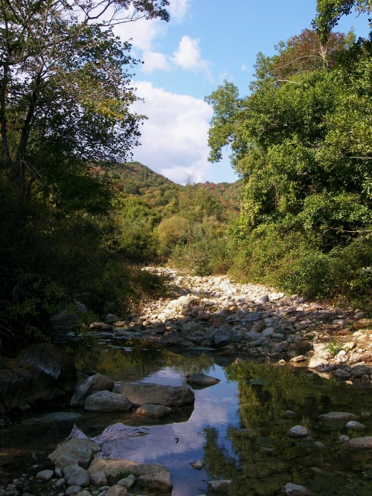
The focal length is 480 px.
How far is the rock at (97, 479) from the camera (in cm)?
445.3
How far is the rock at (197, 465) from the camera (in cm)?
489.8
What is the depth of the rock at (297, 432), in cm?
566.4
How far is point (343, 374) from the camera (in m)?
8.555
